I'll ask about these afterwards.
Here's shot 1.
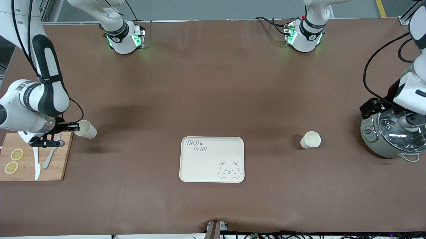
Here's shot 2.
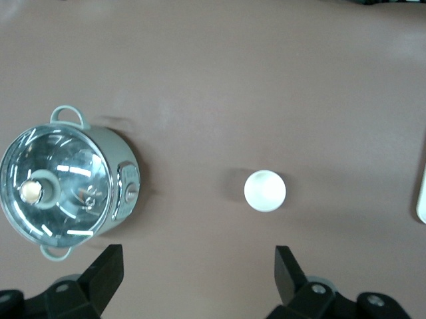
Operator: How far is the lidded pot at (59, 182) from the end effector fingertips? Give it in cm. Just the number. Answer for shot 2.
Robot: 40.0
